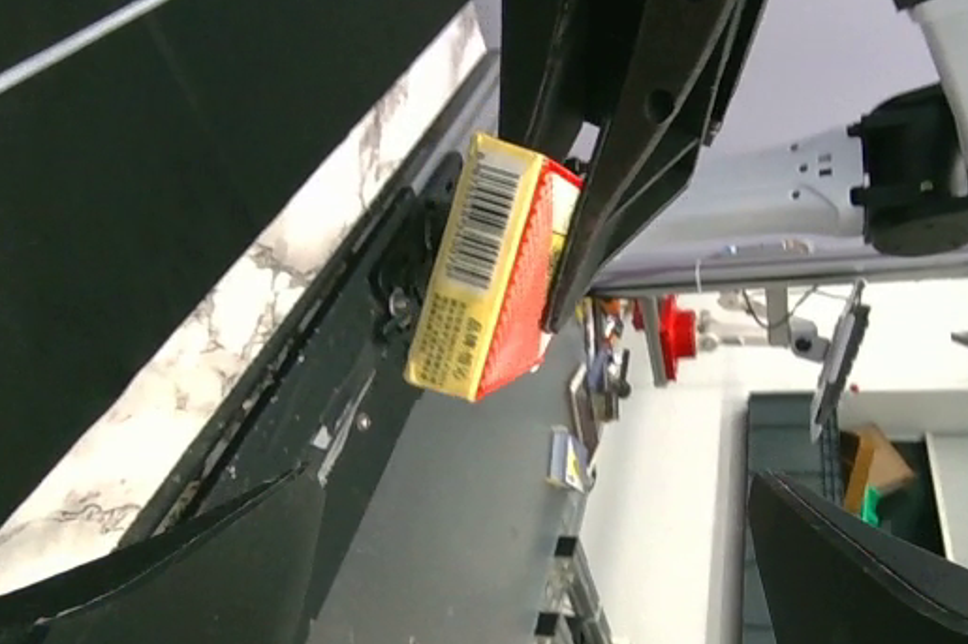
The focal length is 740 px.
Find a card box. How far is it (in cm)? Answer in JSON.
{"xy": [476, 273], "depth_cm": 18.6}
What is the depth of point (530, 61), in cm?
20.9
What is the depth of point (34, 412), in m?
0.293
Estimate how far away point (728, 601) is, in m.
2.517
